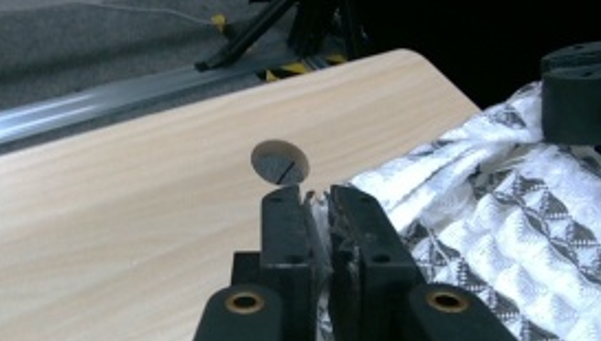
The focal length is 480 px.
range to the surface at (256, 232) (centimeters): 34.3
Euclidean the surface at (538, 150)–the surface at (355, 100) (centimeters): 32.7
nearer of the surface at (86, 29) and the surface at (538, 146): surface at (538, 146)
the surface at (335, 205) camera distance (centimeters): 9.9
